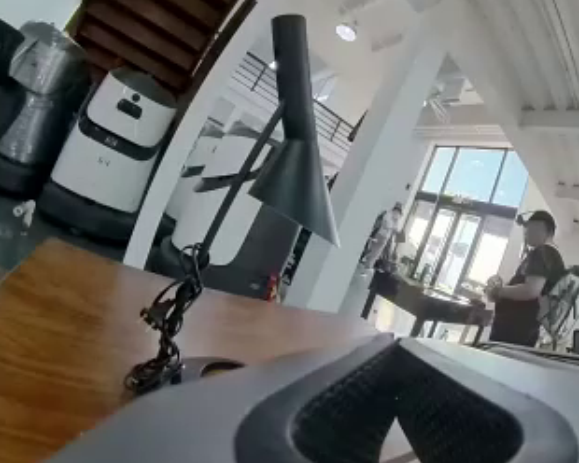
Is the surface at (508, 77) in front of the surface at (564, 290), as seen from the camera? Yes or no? no
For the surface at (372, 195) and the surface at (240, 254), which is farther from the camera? surface at (240, 254)
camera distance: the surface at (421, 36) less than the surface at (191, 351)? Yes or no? no
